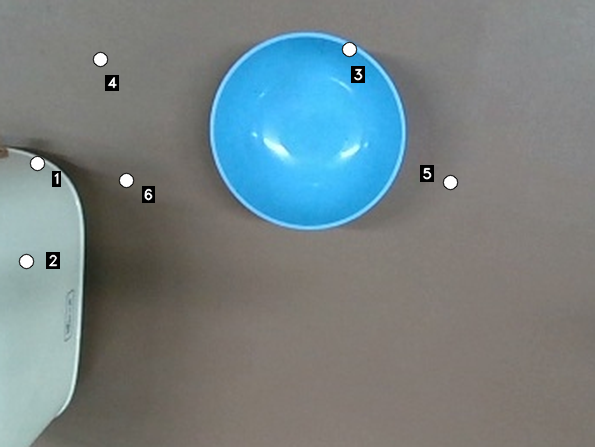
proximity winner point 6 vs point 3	point 3
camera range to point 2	45 cm
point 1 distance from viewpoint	51 cm
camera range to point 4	52 cm
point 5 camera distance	52 cm
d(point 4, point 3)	19 cm
